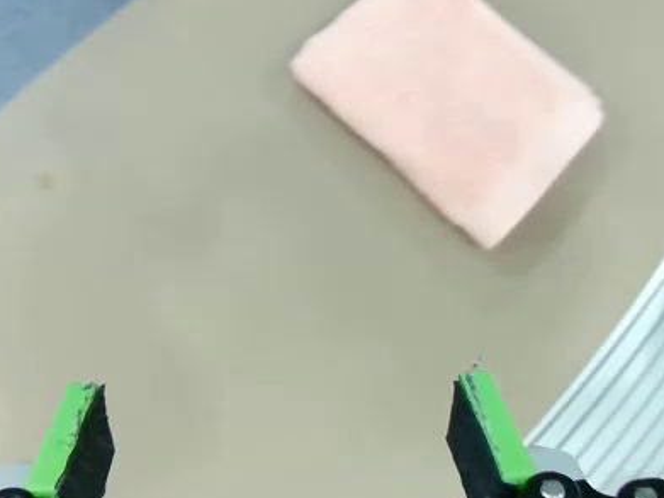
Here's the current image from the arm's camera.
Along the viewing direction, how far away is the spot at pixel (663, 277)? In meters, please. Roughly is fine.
About 0.76 meters from the camera.
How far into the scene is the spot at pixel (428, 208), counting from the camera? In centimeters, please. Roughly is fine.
Its depth is about 58 centimeters.
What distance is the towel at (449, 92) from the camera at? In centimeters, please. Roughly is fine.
55 centimeters or so.
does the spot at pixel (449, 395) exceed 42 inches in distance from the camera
no
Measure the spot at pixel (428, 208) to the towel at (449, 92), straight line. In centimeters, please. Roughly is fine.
Around 11 centimeters.
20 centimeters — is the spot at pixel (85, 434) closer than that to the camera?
yes
